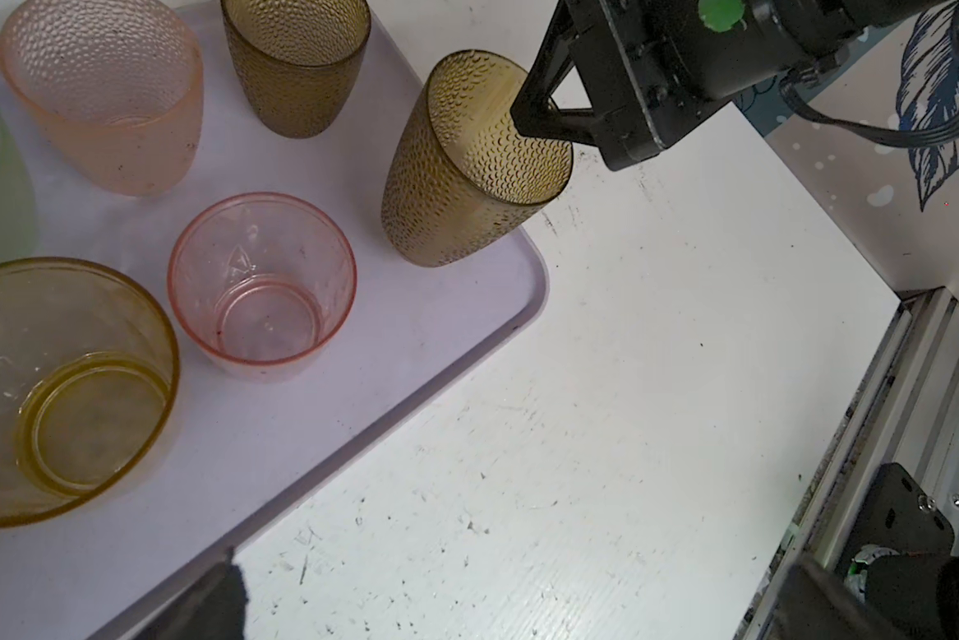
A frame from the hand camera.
Q: On which side of the smooth pink tumbler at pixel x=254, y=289, left or right as the camera sees it, should a brace go so it doesn't tip when the gripper pushes it sideways?
A: left
Q: Is the gripper's right side, from the camera's view, the side facing the smooth pink tumbler?
A: no
